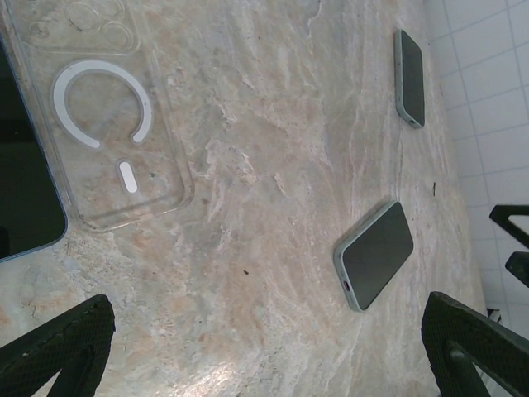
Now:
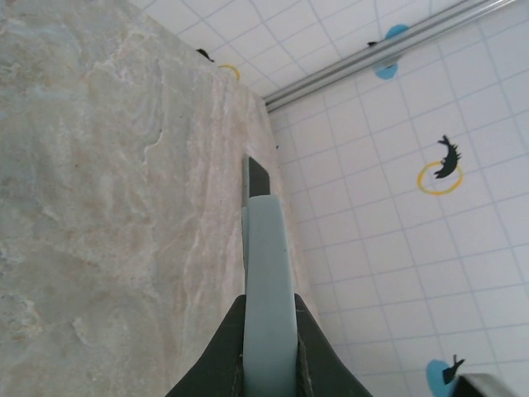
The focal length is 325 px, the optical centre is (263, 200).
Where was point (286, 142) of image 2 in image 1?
[437, 13]
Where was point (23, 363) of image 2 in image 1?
[249, 201]
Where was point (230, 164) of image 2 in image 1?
[382, 39]
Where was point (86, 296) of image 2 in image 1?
[280, 156]
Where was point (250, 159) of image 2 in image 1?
[402, 32]
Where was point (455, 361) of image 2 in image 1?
out of view
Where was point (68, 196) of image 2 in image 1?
[257, 67]
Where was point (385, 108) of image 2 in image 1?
out of view
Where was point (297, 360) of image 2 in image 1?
on the gripper
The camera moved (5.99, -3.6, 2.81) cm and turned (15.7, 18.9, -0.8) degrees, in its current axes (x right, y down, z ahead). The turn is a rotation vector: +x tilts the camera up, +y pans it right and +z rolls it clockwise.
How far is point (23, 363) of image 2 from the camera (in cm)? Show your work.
Same point in image 1: (249, 201)
Lens distortion: small
Corrected for the turn = (249, 201) rotated by (-15.7, -18.9, 0.8) degrees = (131, 296)
Parallax in x = 131 − 23 = 108 px
Pixels from centre = 131 − 263 = -132 px
Depth = (focal length × move right − pixels from centre × move ahead) ÷ parallax = (325 × 5.99 − (-132) × 2.81) ÷ 108 = (1946.75 − (-370.92)) ÷ 108 = 2317.67 ÷ 108 = 21.5 cm
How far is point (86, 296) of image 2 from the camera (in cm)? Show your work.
Same point in image 1: (280, 156)
Lens distortion: small
Corrected for the turn = (280, 156) rotated by (-15.7, -18.9, 0.8) degrees = (170, 246)
Parallax in x = 170 − 86 = 84 px
Pixels from centre = 170 − 263 = -93 px
Depth = (focal length × move right − pixels from centre × move ahead) ÷ parallax = (325 × 5.99 − (-93) × 2.81) ÷ 84 = (1946.75 − (-261.33)) ÷ 84 = 2208.08 ÷ 84 = 26.3 cm
